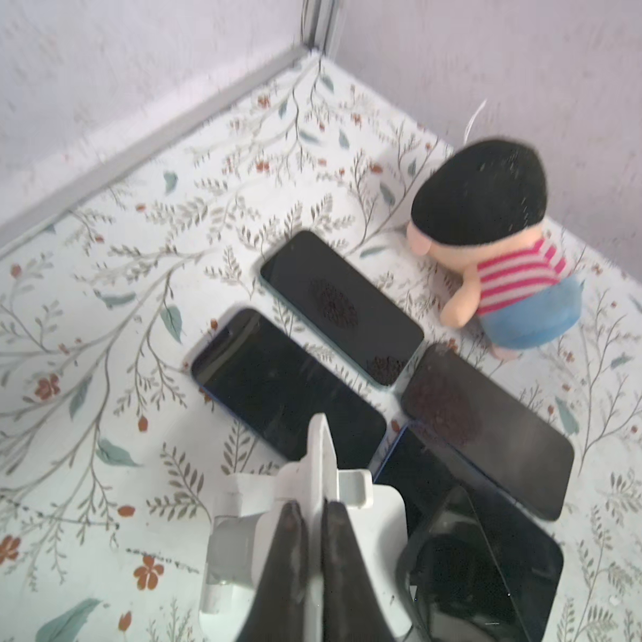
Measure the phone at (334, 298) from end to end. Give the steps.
Real size ≈ 14.5 cm
Opposite edges: (279, 249), (407, 363)
Apparent size = √((407 − 279)² + (363 − 249)²) = 171 px
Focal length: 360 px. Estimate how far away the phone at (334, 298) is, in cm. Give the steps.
Distance = focal length × real size / apparent size = 360 × 14.5 / 171 = 30.5 cm
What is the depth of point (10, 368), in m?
0.247
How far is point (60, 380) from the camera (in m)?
0.250
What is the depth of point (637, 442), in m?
0.328
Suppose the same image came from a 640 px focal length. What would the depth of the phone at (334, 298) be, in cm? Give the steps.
Distance = focal length × real size / apparent size = 640 × 14.5 / 171 = 54.3 cm
